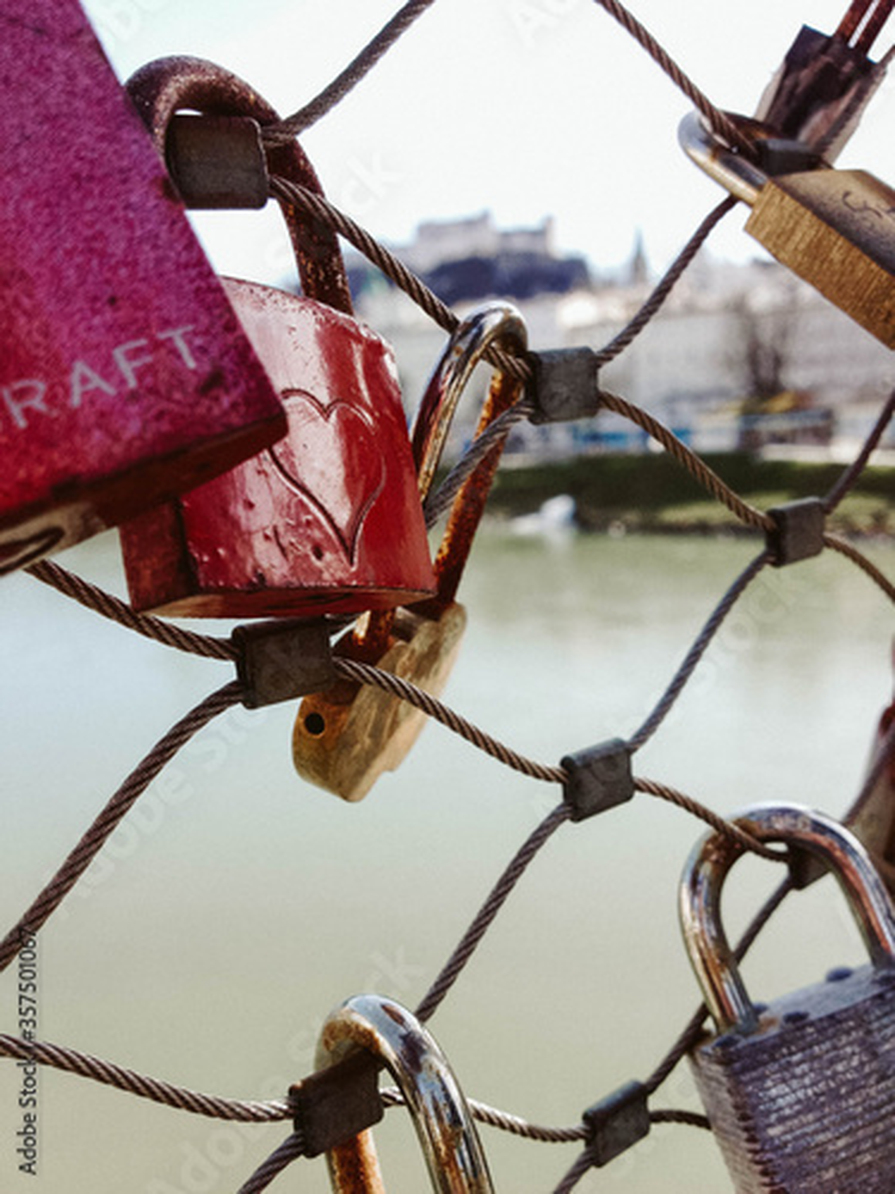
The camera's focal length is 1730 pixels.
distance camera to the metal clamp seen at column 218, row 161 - 8 in.
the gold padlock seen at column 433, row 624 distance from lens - 10 in.
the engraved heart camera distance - 8 in.
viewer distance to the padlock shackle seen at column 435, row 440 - 10 in.
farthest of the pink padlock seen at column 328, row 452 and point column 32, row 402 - The pink padlock seen at column 328, row 452.
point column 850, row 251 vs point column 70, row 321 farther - Point column 850, row 251.
